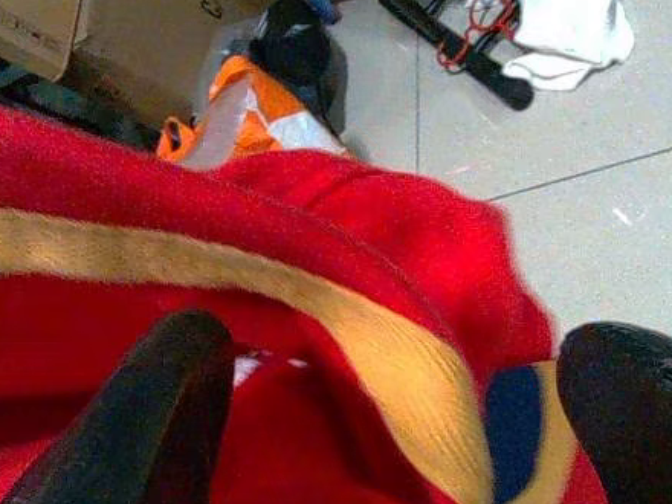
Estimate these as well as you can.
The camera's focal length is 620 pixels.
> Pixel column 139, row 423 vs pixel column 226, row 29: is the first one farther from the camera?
Nope.
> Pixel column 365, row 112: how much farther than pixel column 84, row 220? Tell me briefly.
by 95.0 centimeters
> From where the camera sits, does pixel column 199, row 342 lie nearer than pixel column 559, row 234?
Yep.
